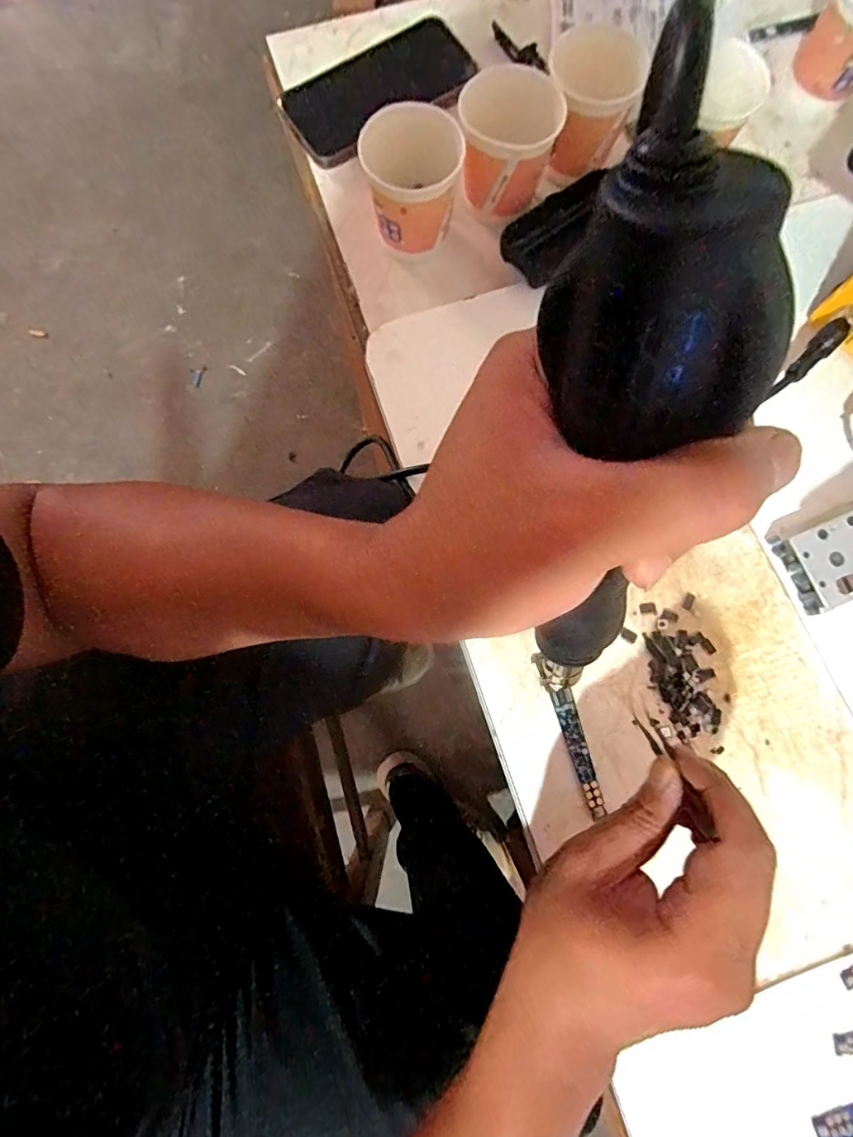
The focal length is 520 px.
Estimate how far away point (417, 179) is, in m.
0.345
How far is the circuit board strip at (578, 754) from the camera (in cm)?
32.1
